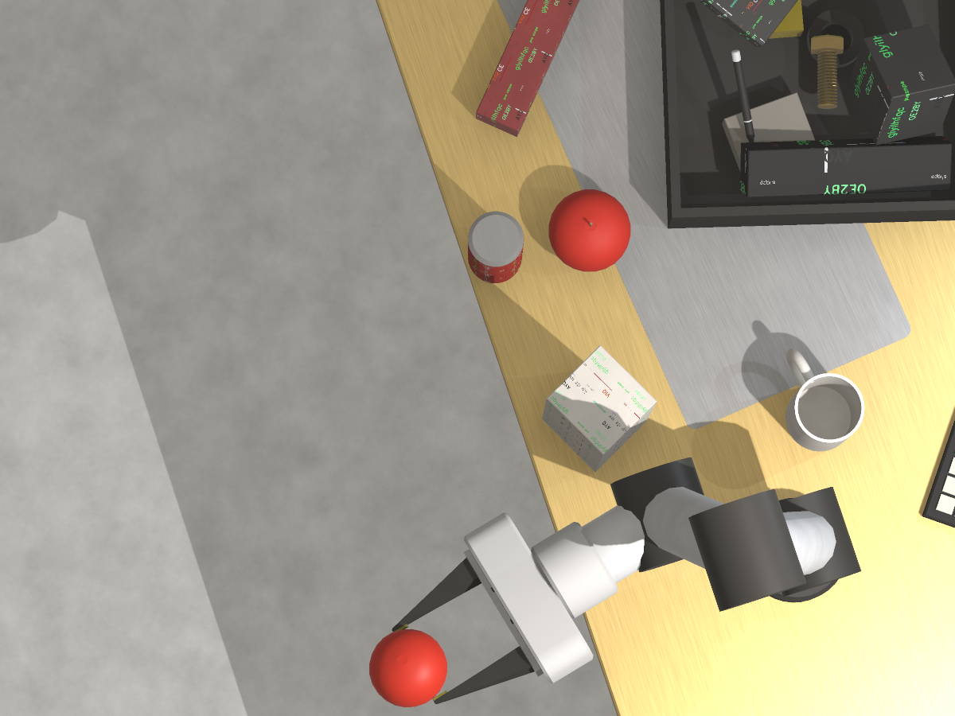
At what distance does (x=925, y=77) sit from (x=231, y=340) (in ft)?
4.16

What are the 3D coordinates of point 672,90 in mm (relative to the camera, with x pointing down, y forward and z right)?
(-258, 3614, 188)

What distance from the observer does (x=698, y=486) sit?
3.32 metres

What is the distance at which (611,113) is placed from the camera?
3688 mm

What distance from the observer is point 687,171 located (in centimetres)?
367.9

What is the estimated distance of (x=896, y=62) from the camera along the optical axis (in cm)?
358.2

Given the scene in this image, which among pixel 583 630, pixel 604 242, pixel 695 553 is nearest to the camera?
pixel 695 553

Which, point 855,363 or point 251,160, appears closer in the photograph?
point 855,363

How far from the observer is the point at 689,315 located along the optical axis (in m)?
3.67

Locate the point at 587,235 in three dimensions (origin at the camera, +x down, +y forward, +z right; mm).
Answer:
(-118, 3601, 106)

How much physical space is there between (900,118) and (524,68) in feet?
1.21

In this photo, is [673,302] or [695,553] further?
[673,302]

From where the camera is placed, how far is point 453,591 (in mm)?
3332

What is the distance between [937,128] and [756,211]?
0.654 feet

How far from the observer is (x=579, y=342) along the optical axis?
3664 millimetres

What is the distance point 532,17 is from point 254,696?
119.5cm

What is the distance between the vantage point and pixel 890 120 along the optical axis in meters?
3.59
